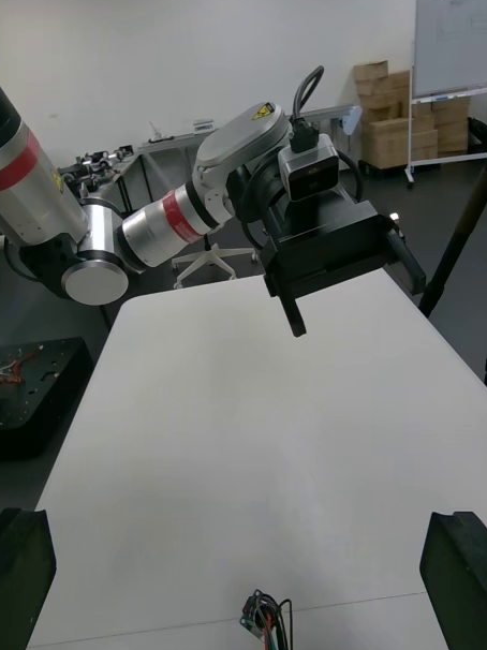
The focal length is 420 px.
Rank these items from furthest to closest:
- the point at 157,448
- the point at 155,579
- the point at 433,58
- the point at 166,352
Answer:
1. the point at 433,58
2. the point at 166,352
3. the point at 157,448
4. the point at 155,579

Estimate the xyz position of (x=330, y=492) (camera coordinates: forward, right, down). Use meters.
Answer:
(0.571, 0.118, 0.227)

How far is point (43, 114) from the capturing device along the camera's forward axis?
14.594 ft

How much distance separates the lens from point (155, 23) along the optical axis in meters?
4.09

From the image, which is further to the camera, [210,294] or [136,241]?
[210,294]

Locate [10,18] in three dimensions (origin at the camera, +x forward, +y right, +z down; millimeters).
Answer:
(4028, -2275, -2989)

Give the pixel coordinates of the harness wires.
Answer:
[264, 620]

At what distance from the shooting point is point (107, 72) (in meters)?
4.29

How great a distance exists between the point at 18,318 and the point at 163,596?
314.8cm

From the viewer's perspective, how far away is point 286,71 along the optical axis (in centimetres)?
434.9

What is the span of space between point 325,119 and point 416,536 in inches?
194.56

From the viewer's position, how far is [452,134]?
4416mm

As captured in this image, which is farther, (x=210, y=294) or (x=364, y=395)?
(x=210, y=294)

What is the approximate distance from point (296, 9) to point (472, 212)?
13.576 feet

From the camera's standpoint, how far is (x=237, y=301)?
3.662 ft

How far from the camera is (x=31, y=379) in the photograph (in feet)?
6.75

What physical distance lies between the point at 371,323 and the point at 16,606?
2.937 ft

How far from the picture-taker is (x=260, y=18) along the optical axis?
411.5 cm
